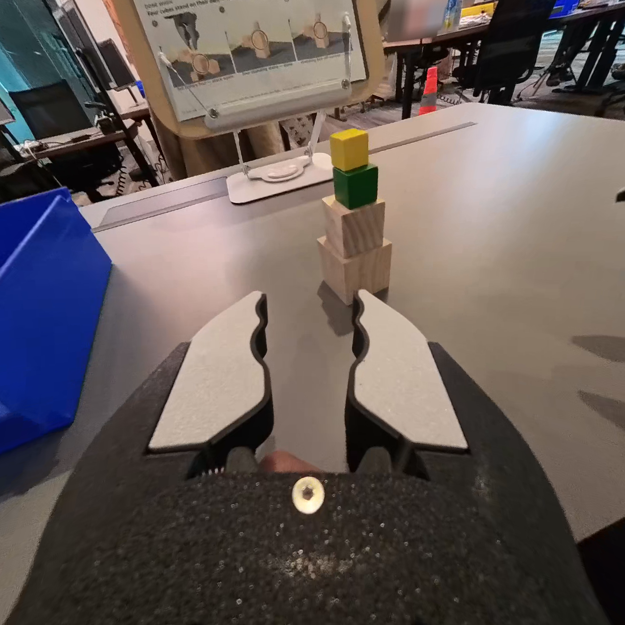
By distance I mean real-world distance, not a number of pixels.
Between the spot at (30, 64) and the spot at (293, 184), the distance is 674.6cm.
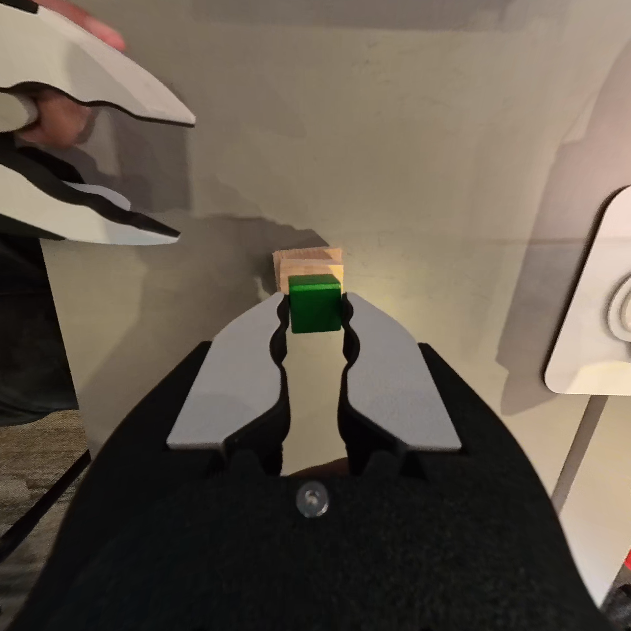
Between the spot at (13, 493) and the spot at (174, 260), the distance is 166.1cm.
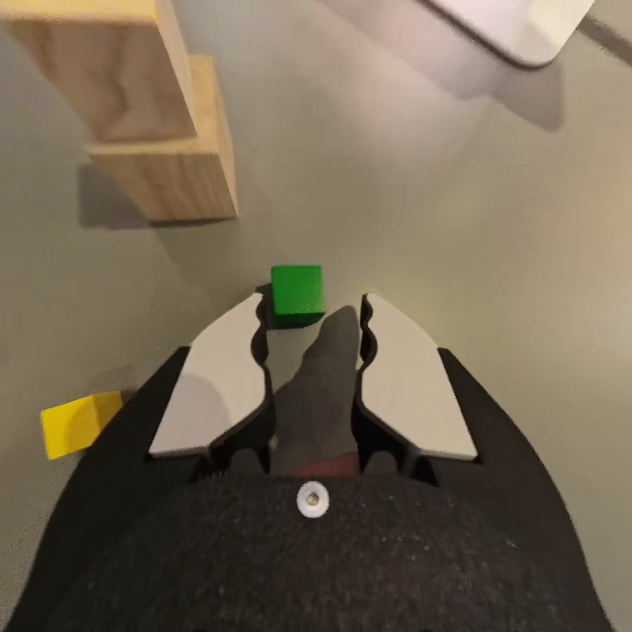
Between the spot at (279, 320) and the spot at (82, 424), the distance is 9.4cm.
